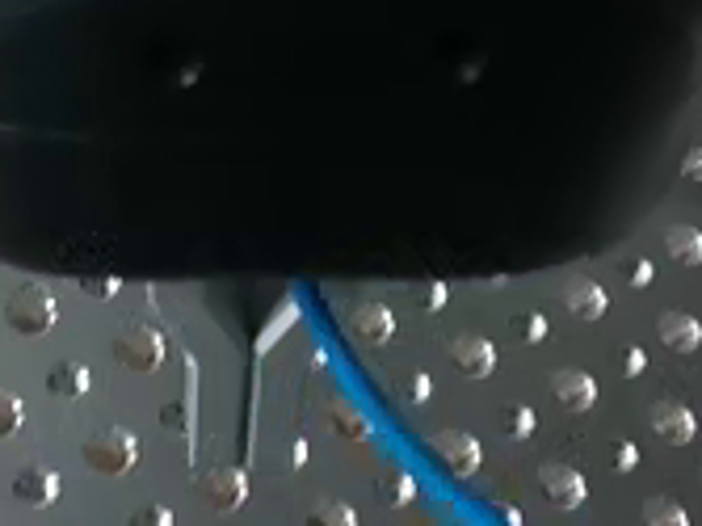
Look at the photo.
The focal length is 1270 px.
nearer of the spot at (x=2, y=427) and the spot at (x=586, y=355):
The spot at (x=2, y=427)
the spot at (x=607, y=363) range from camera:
254 mm
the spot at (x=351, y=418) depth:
231 mm
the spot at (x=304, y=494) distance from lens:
219 mm
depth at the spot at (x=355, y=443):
227 mm
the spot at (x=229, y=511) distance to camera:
213 mm
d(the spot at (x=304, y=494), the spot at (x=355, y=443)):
14 mm
